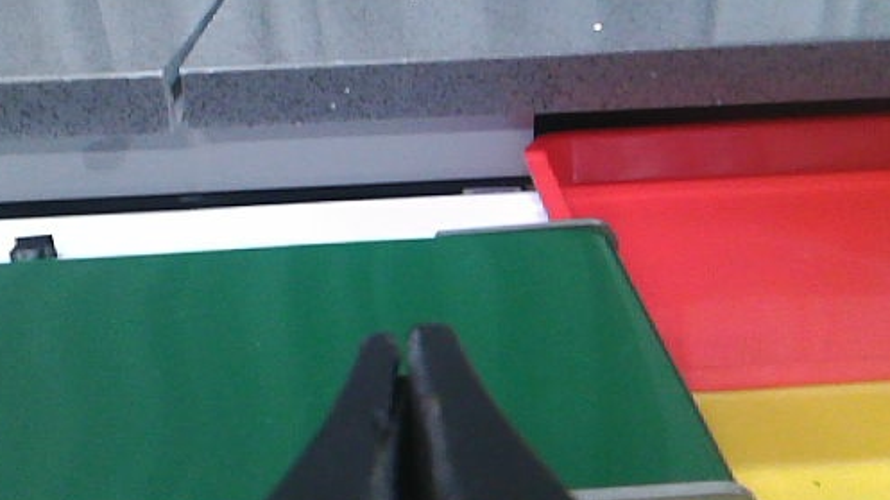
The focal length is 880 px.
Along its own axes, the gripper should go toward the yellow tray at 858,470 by 0.17 m to the right and 0.15 m down.
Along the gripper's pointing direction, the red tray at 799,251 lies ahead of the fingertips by 0.33 m.
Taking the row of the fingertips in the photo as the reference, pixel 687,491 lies below it.
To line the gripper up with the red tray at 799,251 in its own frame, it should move 0.21 m to the right and 0.14 m down.
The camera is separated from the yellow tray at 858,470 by 0.33 m.
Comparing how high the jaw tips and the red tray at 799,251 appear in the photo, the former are lower.
